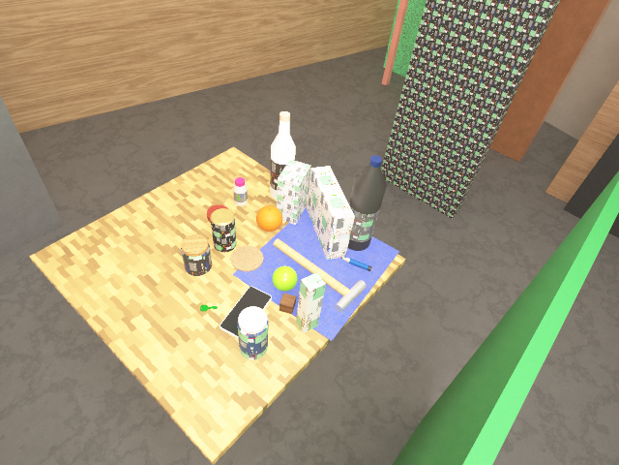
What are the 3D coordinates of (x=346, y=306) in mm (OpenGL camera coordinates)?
(99, -196, -1115)

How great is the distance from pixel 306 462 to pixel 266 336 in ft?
2.865

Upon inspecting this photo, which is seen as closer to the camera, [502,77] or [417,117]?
[502,77]

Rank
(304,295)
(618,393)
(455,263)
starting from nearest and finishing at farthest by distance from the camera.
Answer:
1. (304,295)
2. (618,393)
3. (455,263)

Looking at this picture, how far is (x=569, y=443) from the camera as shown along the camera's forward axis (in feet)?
5.590

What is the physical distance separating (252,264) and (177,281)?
0.685 feet

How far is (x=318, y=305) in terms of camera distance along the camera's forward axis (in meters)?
1.006

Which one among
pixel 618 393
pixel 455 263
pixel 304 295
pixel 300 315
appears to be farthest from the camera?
pixel 455 263

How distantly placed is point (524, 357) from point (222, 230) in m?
0.857

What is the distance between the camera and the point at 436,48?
206.4cm

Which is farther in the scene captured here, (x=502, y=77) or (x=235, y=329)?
(x=502, y=77)

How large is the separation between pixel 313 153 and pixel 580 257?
7.918 feet

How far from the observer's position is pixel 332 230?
3.755 ft

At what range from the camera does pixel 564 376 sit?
190.4cm

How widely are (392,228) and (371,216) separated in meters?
1.318

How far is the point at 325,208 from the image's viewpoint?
1174mm

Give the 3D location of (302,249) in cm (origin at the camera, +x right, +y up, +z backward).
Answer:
(-2.2, -5.1, -125.8)

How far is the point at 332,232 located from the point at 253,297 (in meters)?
0.274

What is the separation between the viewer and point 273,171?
132.4 centimetres

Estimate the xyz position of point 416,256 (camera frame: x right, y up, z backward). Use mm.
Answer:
(589, -131, -2319)

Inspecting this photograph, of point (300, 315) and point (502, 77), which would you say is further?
point (502, 77)

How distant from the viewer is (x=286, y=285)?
3.643ft

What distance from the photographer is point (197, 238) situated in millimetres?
1124
